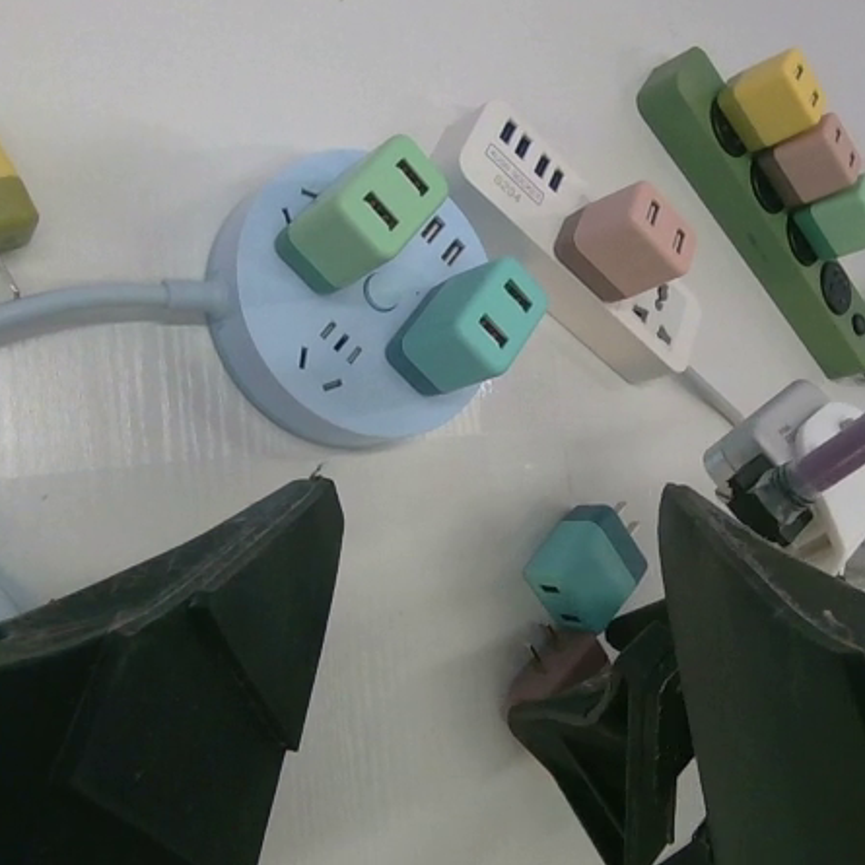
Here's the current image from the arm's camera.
Question: After a horizontal flip of this frame, like a selfie preview, where would the pink cube located at (x=624, y=245) appear: right or left?
(a) right
(b) left
Answer: b

Question: Turning the picture 90 degrees anticlockwise into portrait, which half would hold the pink cube located at (x=624, y=245), the top or bottom?
(a) bottom
(b) top
Answer: b

Question: If the teal plug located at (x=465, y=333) and the yellow cube located at (x=772, y=102) were swept leftward together in the camera's view, which of the yellow cube located at (x=772, y=102) or the teal plug would be at the back, liable to be bumped from behind?
(a) the yellow cube
(b) the teal plug
Answer: a

Question: If you ran a tape measure from the lens to each object, which of the teal plug or the yellow cube located at (x=772, y=102) would give the larger reading?
(a) the teal plug
(b) the yellow cube
Answer: b

Question: Compared with the teal plug, does the yellow cube located at (x=772, y=102) need the focus ring turned more toward infinity?
(a) no
(b) yes
Answer: b

Question: Is pulling the yellow cube located at (x=772, y=102) to the left in the photo a way to move it away from the white power strip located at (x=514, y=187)?
(a) no
(b) yes
Answer: a

